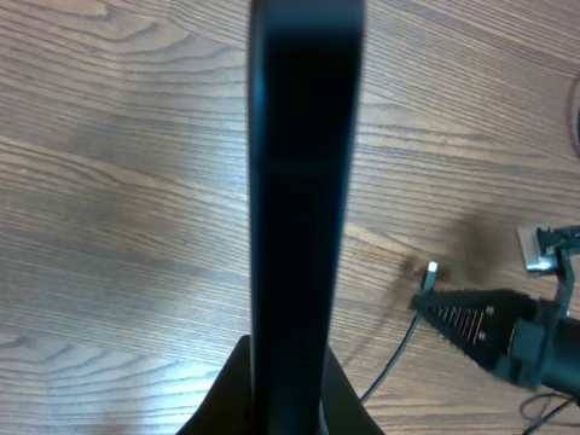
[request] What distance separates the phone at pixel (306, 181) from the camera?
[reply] 0.044 m
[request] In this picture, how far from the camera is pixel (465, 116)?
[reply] 0.392 m
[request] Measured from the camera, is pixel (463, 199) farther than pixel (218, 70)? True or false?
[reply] true
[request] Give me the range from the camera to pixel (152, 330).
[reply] 0.348 m
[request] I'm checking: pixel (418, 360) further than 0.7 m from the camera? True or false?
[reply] false
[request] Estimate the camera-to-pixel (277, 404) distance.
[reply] 0.062 m
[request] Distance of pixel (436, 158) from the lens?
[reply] 0.390 m
